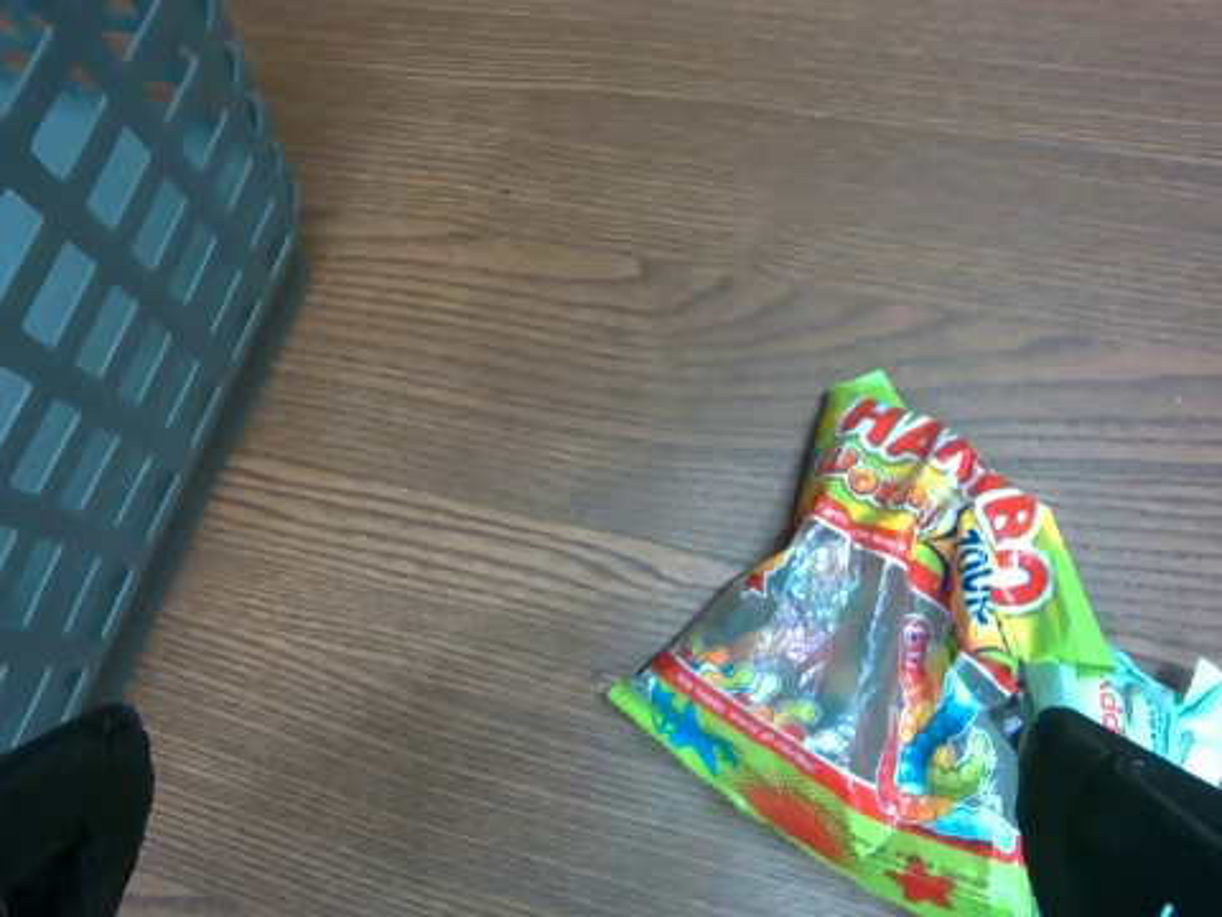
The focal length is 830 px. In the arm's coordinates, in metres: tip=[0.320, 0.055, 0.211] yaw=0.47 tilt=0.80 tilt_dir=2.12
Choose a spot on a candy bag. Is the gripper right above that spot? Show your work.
Candy bag: pixel (828, 696)
Spot straight below the gripper: (616, 753)
Error right in the image ~ 0.069 m
Error up in the image ~ 0.017 m
Image right, in the arm's axes = (cos(yaw), sin(yaw)) = (cos(0.47), sin(0.47)) = (0.892, 0.453)
Image up, in the arm's axes = (-sin(yaw), cos(yaw)) = (-0.453, 0.892)
Move = error right * image right + error up * image up = 0.069 * (0.892, 0.453) + 0.017 * (-0.453, 0.892) = (0.054, 0.046) m
New position = tip + move = (0.320, 0.055) + (0.054, 0.046) = (0.374, 0.101) m
Length of the move = sqrt(0.054**2 + 0.046**2) = 0.071 m
Lined up (within 0.02 m)? 0.071 >= 0.02, so no
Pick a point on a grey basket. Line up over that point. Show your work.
Grey basket: pixel (29, 271)
Spot straight below the gripper: (616, 753)
Error right in the image ~ -0.142 m
Error up in the image ~ 0.111 m
Image right, in the arm's axes = (cos(yaw), sin(yaw)) = (cos(0.47), sin(0.47)) = (0.892, 0.453)
Image up, in the arm's axes = (-sin(yaw), cos(yaw)) = (-0.453, 0.892)
Move = error right * image right + error up * image up = -0.142 * (0.892, 0.453) + 0.111 * (-0.453, 0.892) = (-0.177, 0.035) m
New position = tip + move = (0.320, 0.055) + (-0.177, 0.035) = (0.143, 0.090) m
Length of the move = sqrt((-0.177)**2 + 0.035**2) = 0.180 m
Already lined up (within 0.02 m)? 0.180 >= 0.02, so no
